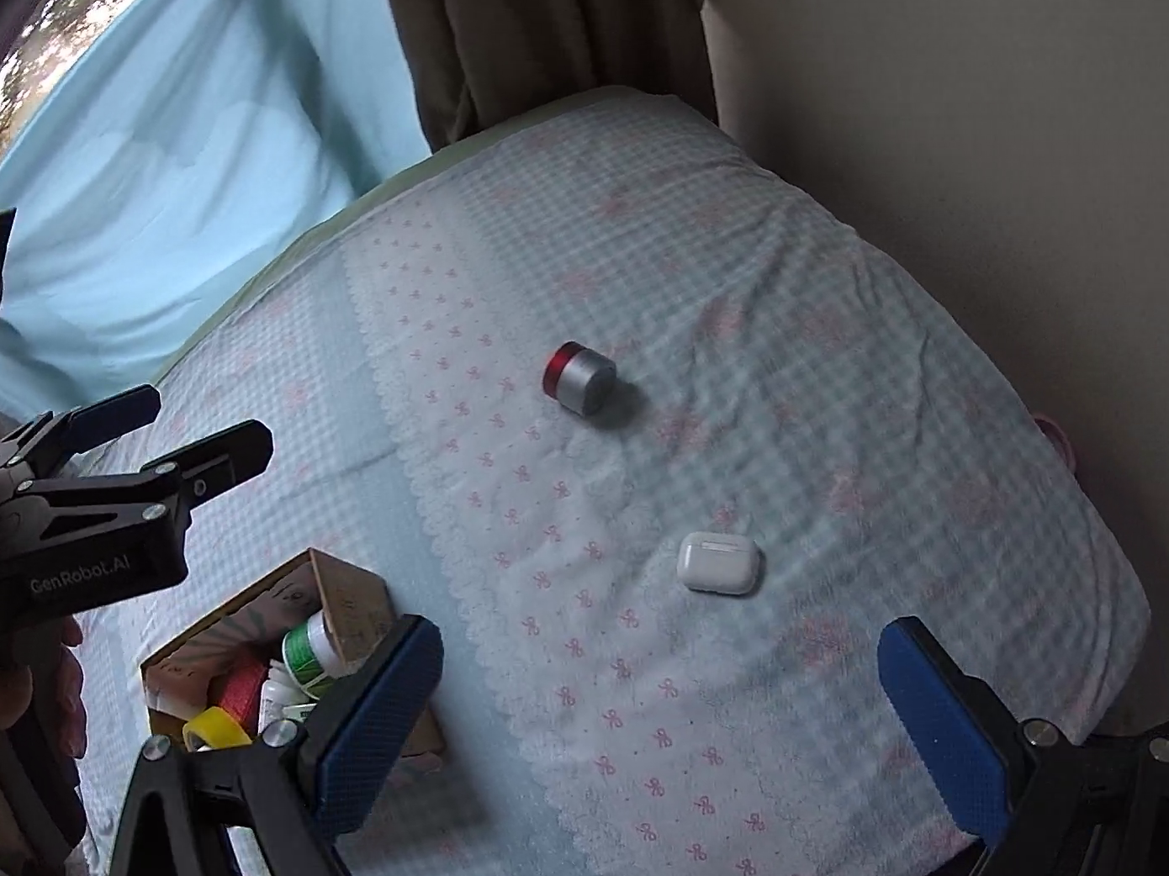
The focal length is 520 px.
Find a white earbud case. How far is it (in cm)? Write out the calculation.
Position in the image: (717, 562)
Edge pixels: (678, 559), (762, 569)
Size in the image = √((762 − 678)² + (569 − 559)²) = 85 px
True size ≈ 6.2 cm
Distance from the camera = focal length × true size ÷ size in the image = 520 × 6.2 ÷ 85 = 37.9 cm
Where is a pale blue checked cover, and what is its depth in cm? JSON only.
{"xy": [825, 422], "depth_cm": 40.8}
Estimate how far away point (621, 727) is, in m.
0.344
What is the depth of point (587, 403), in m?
0.422
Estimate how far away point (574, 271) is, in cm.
50.0
